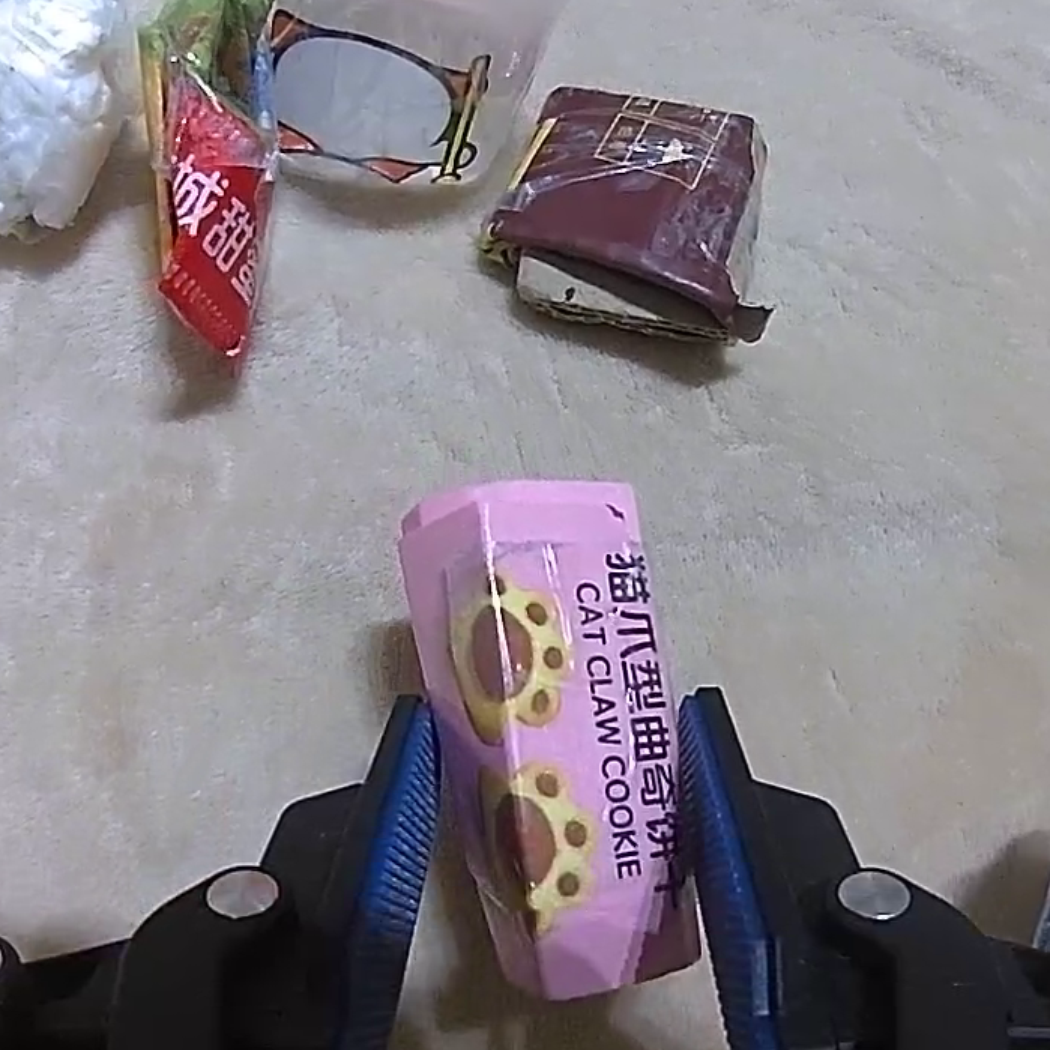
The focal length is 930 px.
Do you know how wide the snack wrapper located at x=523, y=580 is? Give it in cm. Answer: Around 2.9cm
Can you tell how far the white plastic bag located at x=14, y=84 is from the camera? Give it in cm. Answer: Around 12.8cm
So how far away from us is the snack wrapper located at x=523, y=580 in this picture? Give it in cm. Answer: Around 11.0cm
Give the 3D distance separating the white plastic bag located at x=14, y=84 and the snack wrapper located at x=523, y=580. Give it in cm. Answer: Around 12.3cm
